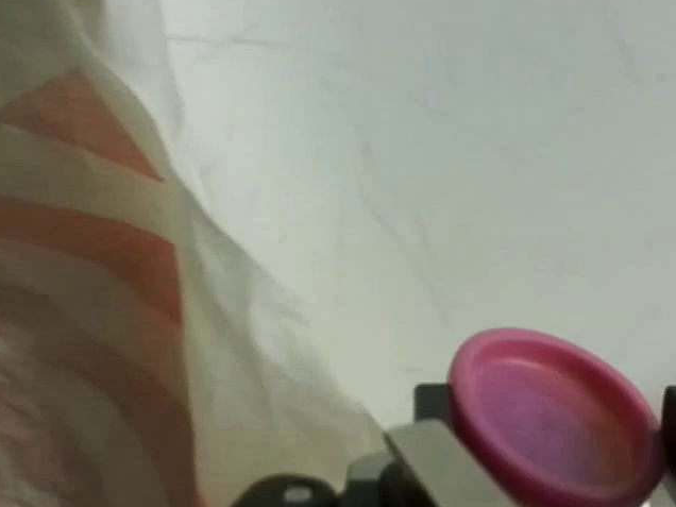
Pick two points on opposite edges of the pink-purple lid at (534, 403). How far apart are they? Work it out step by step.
Real size: about 4.9 cm
Opposite edges: (470, 339), (638, 506)
Apparent size = sqrt((638 - 470)^2 + (506 - 339)^2) = 237 px
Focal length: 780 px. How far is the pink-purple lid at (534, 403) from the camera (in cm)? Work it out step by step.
Distance = focal length * real size / apparent size = 780 * 4.9 / 237 = 16.1 cm
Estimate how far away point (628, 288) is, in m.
0.273
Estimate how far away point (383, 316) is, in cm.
28.7
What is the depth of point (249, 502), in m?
0.114
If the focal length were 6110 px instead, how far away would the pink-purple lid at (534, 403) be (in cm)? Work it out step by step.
Distance = focal length * real size / apparent size = 6110 * 4.9 / 237 = 126.3 cm
